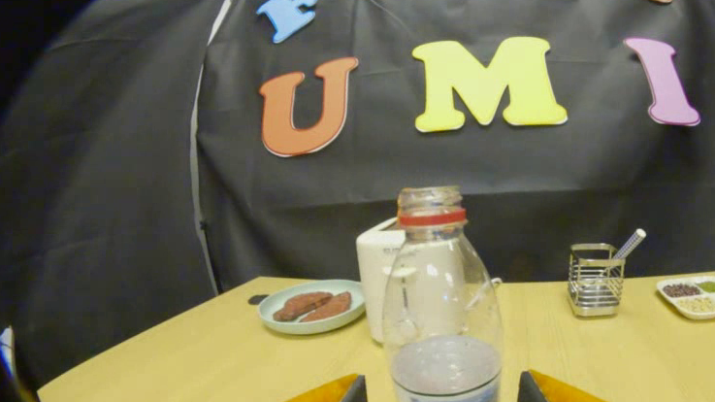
### depth of the spot at pixel (543, 59)
(in cm)
57.6

### ok so the spot at pixel (486, 351) and the spot at pixel (411, 155), which one is further away from the camera in this shot
spot at pixel (411, 155)

### What depth would a depth sensor at the camera report for the spot at pixel (527, 38), in cm?
59.6

### distance from the spot at pixel (420, 346) to the spot at pixel (411, 155), in cm?
60.5

### In the actual world, the spot at pixel (670, 328) is how far from the spot at pixel (527, 38), in cm?
74.9

### depth check: the spot at pixel (670, 116) vs the spot at pixel (670, 328), which is farther
spot at pixel (670, 116)

### How far is the spot at pixel (420, 346) from me, looking through this camera, in cm?
12.3

### how far is it the spot at pixel (486, 351) to the spot at pixel (543, 59)
(in cm)
74.0

